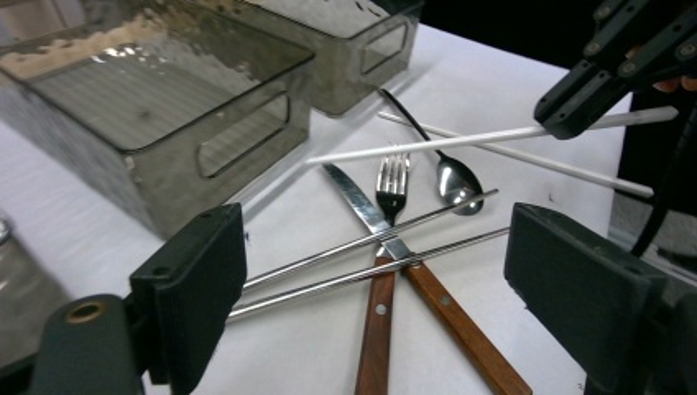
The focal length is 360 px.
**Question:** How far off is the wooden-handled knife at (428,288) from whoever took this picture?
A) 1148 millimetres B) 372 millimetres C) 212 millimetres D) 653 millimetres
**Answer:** C

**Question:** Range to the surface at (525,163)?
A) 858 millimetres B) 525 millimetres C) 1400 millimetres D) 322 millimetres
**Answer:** D

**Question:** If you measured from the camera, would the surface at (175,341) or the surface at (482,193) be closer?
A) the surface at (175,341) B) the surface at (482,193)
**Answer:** A

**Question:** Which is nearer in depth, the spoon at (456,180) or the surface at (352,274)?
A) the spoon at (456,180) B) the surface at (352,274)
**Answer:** B

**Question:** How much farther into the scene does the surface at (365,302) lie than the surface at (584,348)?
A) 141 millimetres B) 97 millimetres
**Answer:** A

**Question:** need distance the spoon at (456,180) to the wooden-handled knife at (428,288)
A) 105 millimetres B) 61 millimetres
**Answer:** A

